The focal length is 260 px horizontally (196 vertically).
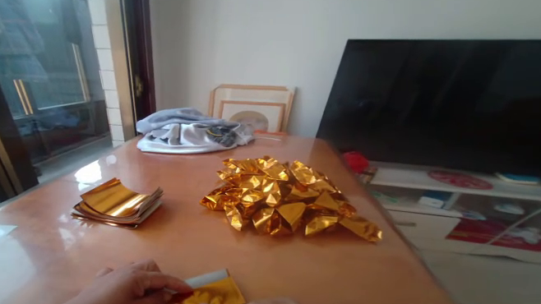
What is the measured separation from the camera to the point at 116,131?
147.4 centimetres

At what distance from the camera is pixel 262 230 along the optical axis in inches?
18.77

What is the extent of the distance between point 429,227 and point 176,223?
1572 mm

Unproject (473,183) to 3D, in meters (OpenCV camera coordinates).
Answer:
(0.999, 0.231, 1.649)

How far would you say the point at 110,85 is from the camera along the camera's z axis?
4.495 feet

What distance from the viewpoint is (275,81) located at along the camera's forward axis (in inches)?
74.22

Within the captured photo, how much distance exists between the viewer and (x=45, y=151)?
7.476 feet

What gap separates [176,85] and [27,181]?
1091 mm

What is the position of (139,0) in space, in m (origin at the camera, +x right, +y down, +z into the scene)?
(-0.595, -0.918, 1.184)

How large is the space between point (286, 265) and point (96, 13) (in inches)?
62.19

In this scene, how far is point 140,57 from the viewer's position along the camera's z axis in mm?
1265

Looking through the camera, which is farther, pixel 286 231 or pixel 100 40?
pixel 100 40

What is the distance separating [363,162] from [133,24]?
144.0 centimetres

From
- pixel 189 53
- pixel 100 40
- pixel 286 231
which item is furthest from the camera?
pixel 189 53

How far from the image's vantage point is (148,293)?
10.31 inches

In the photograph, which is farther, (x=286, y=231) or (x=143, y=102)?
(x=143, y=102)

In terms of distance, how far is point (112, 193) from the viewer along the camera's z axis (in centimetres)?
48.8

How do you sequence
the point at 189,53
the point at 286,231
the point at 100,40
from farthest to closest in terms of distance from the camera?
the point at 189,53 → the point at 100,40 → the point at 286,231

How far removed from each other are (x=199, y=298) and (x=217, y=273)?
0.05 meters

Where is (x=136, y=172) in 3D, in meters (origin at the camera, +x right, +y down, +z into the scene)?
(-0.836, 0.163, 1.509)

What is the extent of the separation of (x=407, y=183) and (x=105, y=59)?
1.72 meters

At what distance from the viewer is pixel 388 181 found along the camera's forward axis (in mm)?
1434
